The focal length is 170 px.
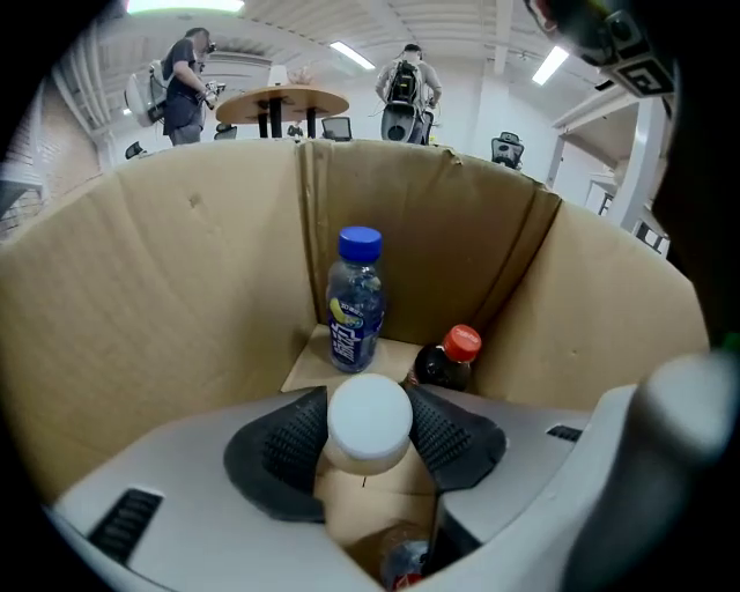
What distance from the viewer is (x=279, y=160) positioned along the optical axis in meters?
0.132

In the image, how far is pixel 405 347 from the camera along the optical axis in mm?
290

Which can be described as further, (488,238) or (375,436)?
(488,238)

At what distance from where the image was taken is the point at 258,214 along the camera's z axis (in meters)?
0.132

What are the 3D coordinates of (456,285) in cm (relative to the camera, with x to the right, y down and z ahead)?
(11.4, -1.2, 21.8)

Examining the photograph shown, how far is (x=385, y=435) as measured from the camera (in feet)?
0.229

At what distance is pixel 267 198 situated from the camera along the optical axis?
0.447ft

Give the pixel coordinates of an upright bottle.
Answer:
(369,419)

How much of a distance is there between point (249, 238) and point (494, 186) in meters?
0.242

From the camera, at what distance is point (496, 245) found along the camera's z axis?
0.178 m

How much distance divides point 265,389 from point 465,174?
1.086 ft

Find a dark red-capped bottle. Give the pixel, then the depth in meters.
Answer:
[451,359], 0.134 meters

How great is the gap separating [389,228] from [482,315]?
192mm

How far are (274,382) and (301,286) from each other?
0.135 meters

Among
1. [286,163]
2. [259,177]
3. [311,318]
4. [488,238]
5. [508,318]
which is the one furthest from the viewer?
[311,318]

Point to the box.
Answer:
(174, 301)

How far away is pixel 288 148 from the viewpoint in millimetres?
136

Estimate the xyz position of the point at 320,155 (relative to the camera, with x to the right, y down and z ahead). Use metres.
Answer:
(-0.051, -0.145, 0.152)

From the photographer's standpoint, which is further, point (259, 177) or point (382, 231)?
point (382, 231)

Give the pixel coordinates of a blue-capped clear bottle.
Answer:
(354, 304)

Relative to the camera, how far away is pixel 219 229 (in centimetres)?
10.0
